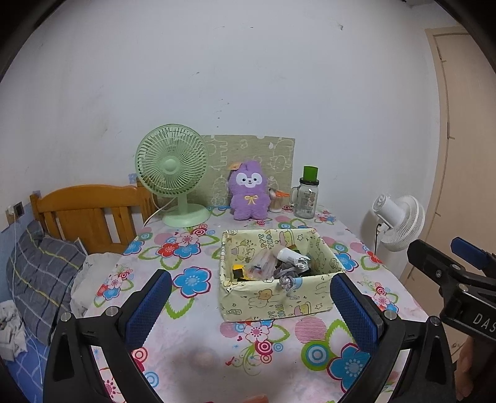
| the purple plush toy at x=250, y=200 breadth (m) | 0.127 |
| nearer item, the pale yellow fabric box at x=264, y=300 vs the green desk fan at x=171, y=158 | pale yellow fabric box |
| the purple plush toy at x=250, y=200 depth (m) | 0.637 |
